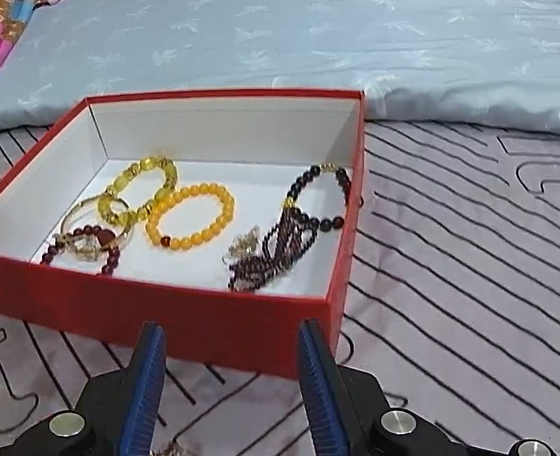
### Which of these two is further from the camera: pixel (x=175, y=255), the striped sheet seen at (x=490, y=333)?
A. pixel (x=175, y=255) B. the striped sheet seen at (x=490, y=333)
A

### What's the distance to pixel (x=548, y=181) from the camera position?
A. 0.035 m B. 0.152 m C. 0.073 m D. 0.315 m
D

### Is pixel (x=224, y=284) nearer the camera than pixel (x=489, y=180), or is it the reverse?
A. pixel (x=489, y=180) B. pixel (x=224, y=284)
B

### Along the viewing direction, how far away is pixel (x=282, y=357)?
A. 0.212 m B. 0.147 m C. 0.101 m
A

### Which is the more distant of pixel (x=509, y=302) and pixel (x=447, y=140)?
A. pixel (x=447, y=140) B. pixel (x=509, y=302)
A

